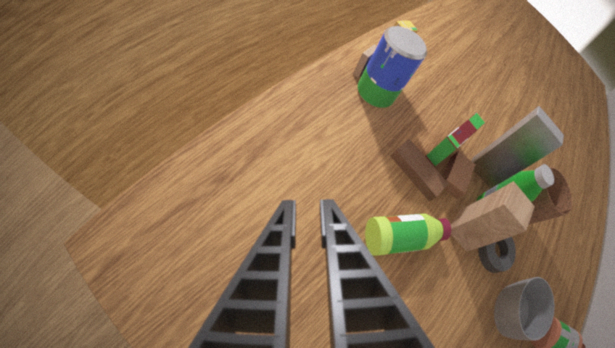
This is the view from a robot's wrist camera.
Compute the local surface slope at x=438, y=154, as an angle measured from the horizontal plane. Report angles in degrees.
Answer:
About 90°
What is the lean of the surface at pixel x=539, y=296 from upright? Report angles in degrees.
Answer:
About 4°
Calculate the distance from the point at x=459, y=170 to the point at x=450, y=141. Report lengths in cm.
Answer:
About 7 cm
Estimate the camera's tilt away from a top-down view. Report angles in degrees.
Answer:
About 26°
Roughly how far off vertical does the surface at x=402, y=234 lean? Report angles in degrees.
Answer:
About 78°
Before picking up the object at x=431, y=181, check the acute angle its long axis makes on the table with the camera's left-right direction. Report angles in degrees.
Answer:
About 50°
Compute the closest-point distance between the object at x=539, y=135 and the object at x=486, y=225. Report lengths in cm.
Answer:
About 9 cm
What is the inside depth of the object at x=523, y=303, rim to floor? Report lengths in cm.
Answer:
About 5 cm
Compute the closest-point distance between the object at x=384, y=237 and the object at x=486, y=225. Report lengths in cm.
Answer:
About 2 cm
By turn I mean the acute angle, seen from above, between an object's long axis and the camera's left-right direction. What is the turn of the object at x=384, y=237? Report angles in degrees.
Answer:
About 5°
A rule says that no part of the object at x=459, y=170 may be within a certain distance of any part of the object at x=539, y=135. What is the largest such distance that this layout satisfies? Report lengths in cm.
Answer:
About 1 cm
